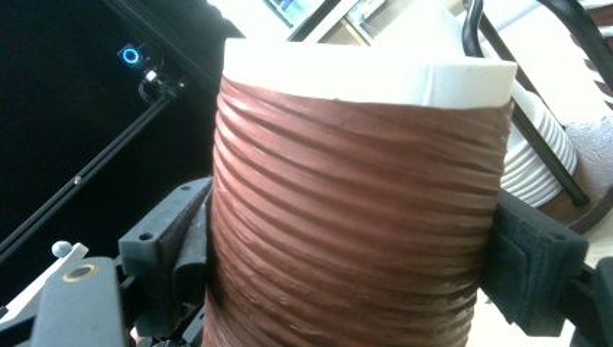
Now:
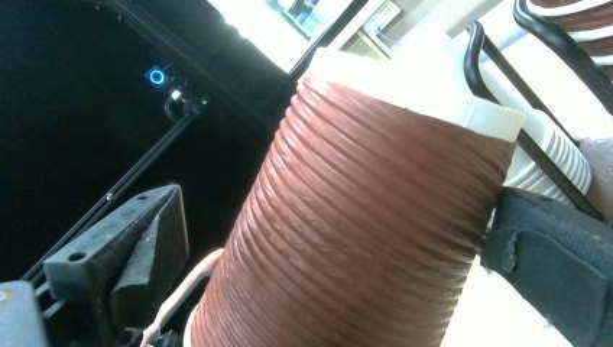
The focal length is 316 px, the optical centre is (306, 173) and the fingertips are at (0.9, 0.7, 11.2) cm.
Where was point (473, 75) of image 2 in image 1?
[471, 45]
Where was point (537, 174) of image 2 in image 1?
[527, 154]
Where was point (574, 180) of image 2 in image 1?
[563, 160]
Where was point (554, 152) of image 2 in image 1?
[545, 131]
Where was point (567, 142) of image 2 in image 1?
[556, 124]
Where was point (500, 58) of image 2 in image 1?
[496, 37]
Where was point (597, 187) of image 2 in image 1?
[583, 170]
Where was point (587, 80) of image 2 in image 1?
[591, 51]
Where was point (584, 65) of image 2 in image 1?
[589, 34]
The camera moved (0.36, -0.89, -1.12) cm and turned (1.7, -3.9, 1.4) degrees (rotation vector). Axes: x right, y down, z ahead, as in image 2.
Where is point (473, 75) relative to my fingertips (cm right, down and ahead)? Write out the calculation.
Match in image 1: (471, 45)
Lens distortion: small
Corrected for the turn = (471, 45) rotated by (-1.7, 3.9, -1.4) degrees = (494, 47)
Disparity in y = 47 - 75 = -28 px
Pixels from centre = 47 - 173 = -126 px
Depth = (focal length * move down - pixels from centre * move ahead) / disparity = (316 * (-0.89) - (-126) * (-1.12)) / (-28) = (-281.24 - 141.12) / (-28) = -422.36 / (-28) = 15.1 cm
Right of the camera = (x - centre x) * depth / focal length = (473 - 306) * 15.1 / 316 = 8.0 cm
Down from the camera = (y - centre y) * depth / focal length = (75 - 173) * 15.1 / 316 = -4.7 cm
Offset = (right, down, depth) - fingertips = (8.0, -4.7, 15.1) - (0.9, 0.7, 11.2) = (7.1, -5.4, 3.9) cm
Between the fingers? no
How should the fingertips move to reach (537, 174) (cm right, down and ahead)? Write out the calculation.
Match in image 1: (527, 154)
Lens distortion: small
Corrected for the turn = (527, 154) rotated by (-1.7, 3.9, -1.4) degrees = (560, 157)
Disparity in x = 560 - 537 = 23 px
Pixels from centre = 560 - 306 = 254 px
Depth = (focal length * move right - pixels from centre * move ahead) / disparity = (316 * 0.36 - 254 * (-1.12)) / 23 = (113.76 - (-284.48)) / 23 = 398.24 / 23 = 17.3 cm
Right of the camera ~ 12.8 cm
Down from the camera ~ 0.0 cm
Offset = (right, down, depth) - fingertips = (12.8, 0.0, 17.3) - (0.9, 0.7, 11.2) = (11.9, -0.7, 6.1) cm
Between the fingers? no
